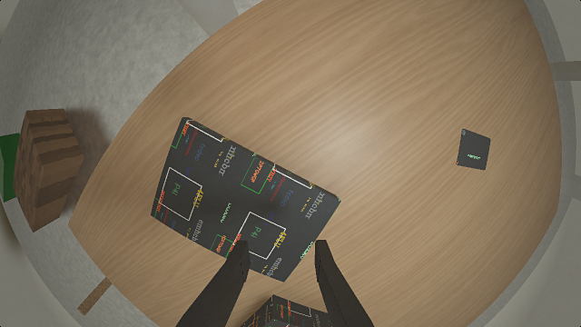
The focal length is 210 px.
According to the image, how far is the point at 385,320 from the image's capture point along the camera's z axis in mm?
293

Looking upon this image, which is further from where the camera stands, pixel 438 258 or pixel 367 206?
pixel 438 258

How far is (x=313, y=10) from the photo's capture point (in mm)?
188

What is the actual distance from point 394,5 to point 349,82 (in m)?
0.132

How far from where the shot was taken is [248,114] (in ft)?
0.689

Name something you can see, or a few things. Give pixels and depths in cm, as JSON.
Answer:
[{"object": "card", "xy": [473, 150], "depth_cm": 22.7}, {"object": "book", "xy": [239, 201], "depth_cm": 21.2}]

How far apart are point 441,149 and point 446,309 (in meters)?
0.417

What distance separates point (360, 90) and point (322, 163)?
0.302ft

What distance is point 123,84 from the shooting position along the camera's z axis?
30.61 inches

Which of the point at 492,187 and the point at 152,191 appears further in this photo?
the point at 492,187

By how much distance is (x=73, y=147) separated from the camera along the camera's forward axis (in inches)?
30.41

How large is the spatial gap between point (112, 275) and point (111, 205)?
0.583ft

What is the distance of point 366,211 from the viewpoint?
0.238 m

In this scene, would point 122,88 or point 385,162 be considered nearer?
point 385,162

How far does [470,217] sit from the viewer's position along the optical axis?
0.253 metres

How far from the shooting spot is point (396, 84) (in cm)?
20.8

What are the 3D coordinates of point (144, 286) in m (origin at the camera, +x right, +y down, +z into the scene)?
(-0.260, 0.220, 0.259)

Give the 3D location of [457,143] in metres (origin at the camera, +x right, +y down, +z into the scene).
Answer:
(0.235, -0.029, 0.225)
